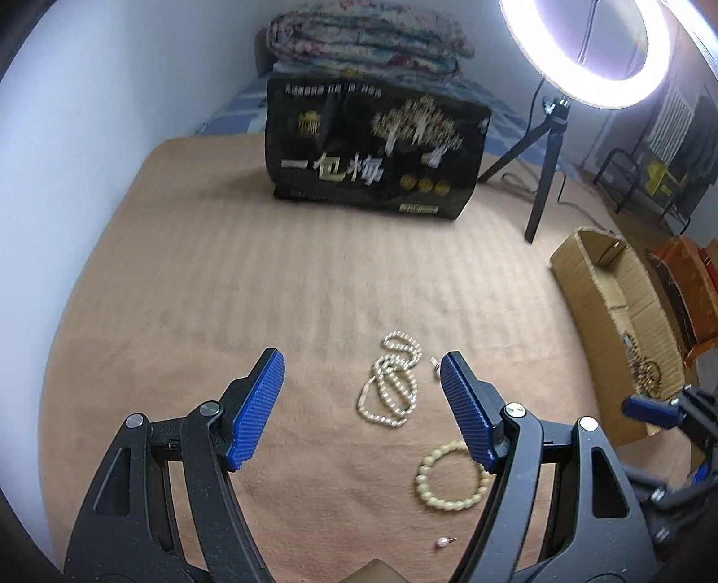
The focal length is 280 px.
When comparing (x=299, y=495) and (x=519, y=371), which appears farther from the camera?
(x=519, y=371)

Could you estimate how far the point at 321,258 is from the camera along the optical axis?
0.27m

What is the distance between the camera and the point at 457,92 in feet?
2.71

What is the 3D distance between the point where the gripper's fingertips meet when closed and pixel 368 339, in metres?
0.10

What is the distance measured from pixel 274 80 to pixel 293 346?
0.837ft

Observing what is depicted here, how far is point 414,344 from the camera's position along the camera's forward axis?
0.739ft

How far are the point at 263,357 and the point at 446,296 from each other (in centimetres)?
19.8

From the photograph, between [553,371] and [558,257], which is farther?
[558,257]

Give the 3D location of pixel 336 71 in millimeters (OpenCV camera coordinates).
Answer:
(-83, -749, 767)

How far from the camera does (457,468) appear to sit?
0.17 m

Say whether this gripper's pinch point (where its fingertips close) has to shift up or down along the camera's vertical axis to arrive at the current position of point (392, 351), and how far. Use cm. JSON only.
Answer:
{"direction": "down", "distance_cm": 2.1}

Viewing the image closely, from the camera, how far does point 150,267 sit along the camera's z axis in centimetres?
23.6

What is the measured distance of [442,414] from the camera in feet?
0.63

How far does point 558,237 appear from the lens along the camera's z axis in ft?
1.14

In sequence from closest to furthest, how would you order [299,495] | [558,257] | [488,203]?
[299,495] < [558,257] < [488,203]

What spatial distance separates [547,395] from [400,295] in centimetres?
17.7

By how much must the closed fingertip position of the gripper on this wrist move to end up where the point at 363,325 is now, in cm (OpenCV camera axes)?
(0.3, 0.1, 10.1)

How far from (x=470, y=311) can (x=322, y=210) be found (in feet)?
0.64

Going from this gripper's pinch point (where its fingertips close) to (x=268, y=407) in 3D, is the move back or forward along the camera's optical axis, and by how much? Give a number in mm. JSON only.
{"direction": "back", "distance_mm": 39}

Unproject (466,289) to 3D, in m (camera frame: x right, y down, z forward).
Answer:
(0.107, 0.005, 0.266)

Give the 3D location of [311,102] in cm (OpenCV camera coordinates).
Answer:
(-4.9, -18.2, 23.1)

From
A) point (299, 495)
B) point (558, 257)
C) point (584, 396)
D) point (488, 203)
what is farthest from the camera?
point (488, 203)

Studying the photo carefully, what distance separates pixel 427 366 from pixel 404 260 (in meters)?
0.11

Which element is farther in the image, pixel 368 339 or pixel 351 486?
pixel 368 339

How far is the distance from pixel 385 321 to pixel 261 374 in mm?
156

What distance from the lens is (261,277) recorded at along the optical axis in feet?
0.81

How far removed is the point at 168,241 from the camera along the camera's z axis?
0.26m
